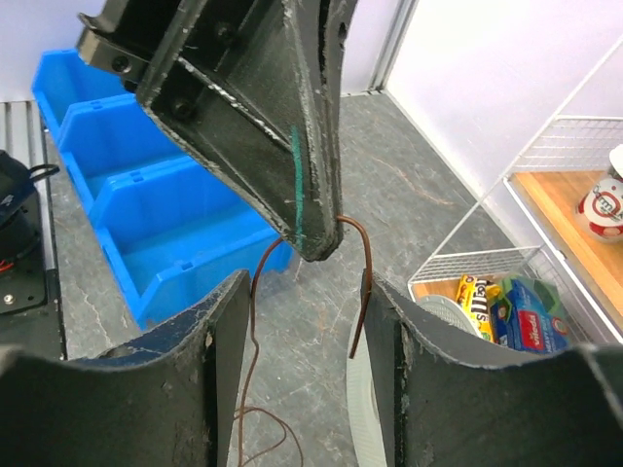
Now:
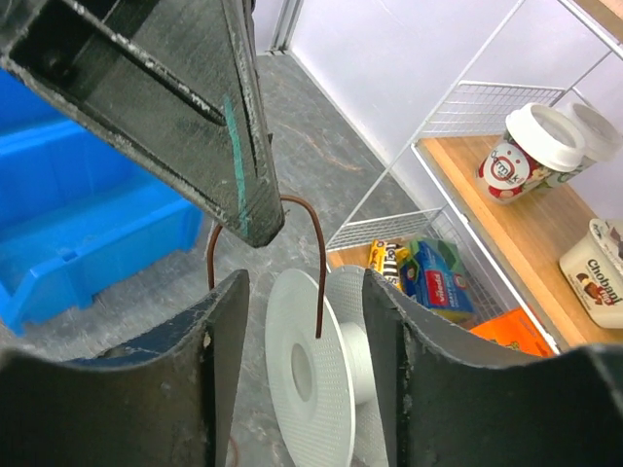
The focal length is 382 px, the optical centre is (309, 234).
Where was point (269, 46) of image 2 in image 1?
[366, 86]
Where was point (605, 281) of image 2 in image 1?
out of view
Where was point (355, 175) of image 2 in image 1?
[446, 209]
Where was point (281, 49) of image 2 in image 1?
[378, 88]
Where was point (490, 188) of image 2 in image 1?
[591, 224]
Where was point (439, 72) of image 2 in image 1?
[541, 107]
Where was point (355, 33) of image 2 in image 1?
[452, 72]
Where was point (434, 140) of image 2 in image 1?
[529, 175]
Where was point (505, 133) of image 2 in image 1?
[610, 168]
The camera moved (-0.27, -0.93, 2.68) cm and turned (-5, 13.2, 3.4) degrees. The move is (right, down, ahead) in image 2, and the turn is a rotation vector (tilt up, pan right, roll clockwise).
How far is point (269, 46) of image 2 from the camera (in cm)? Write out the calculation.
Match in image 1: (366, 86)
Lens distortion: small
With the camera's turn undone = (366, 86) rotated by (5, -13.2, -3.4) degrees = (268, 46)
Disparity in x = 268 − 269 = -1 px, too small to triangulate
Depth by eye ≈ 89.5 cm
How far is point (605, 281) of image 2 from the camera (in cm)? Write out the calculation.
Match in image 1: out of view, so can't triangulate
Depth by eye ≈ 30.6 cm
